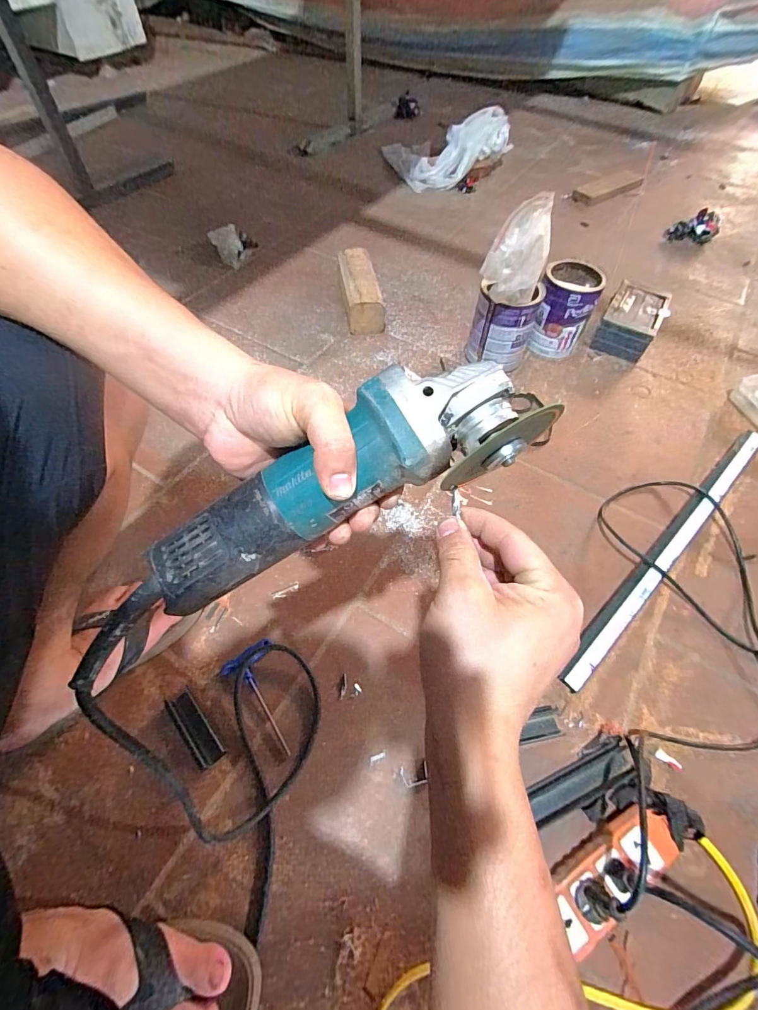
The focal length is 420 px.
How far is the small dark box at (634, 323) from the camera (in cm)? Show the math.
Edges: (648, 290), (611, 357)
Physical size ≈ 18.0 cm
Size in pixels = √((648 − 611)² + (357 − 290)²) = 77 px
Distance = focal length × physical size ÷ size in pixels = 420 × 18.0 ÷ 77 = 98.2 cm
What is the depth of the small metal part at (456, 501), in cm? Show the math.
Edges: (456, 487), (457, 519)
Physical size ≈ 2.2 cm
Size in pixels = √((457 − 456)² + (519 − 487)²) = 32 px
Distance = focal length × physical size ÷ size in pixels = 420 × 2.2 ÷ 32 = 28.9 cm
